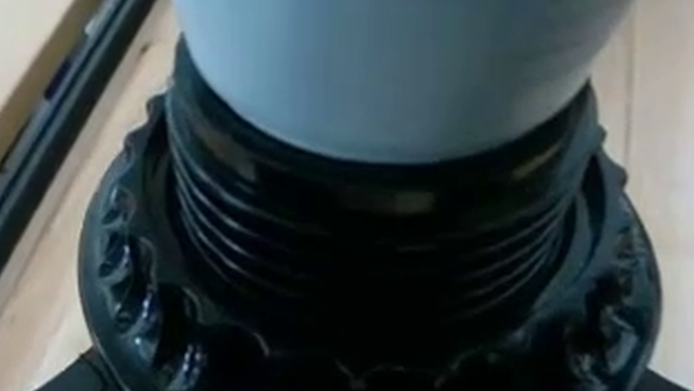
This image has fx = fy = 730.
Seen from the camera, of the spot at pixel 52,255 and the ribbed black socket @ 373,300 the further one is the spot at pixel 52,255.
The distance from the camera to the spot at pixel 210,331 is 0.067m.
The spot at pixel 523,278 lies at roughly 0.068m from the camera.
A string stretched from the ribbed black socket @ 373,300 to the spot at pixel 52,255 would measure 0.401m.
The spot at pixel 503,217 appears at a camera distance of 0.063m.
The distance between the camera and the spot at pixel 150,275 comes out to 0.070m.
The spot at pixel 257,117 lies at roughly 0.060m from the camera.
